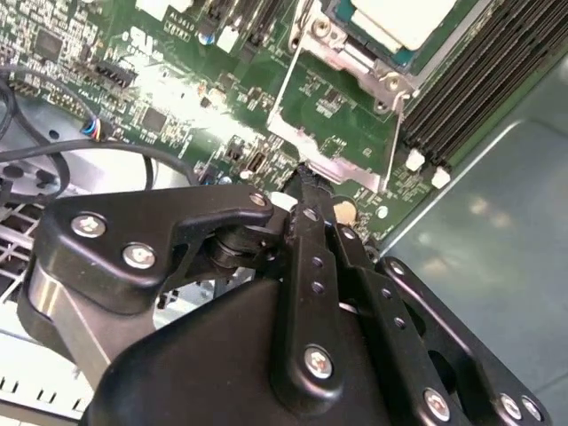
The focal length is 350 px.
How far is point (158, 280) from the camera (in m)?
0.07
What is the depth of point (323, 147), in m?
0.20
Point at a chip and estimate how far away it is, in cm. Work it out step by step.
Position in the image: (48, 46)
Endpoints: (42, 56), (53, 35)
Apparent size = sqrt((53 - 42)**2 + (56 - 35)**2) = 24 px
True size ~ 1.2 cm
Distance = focal length * true size / apparent size = 350 * 1.2 / 24 = 17.5 cm
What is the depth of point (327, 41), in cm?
16.8
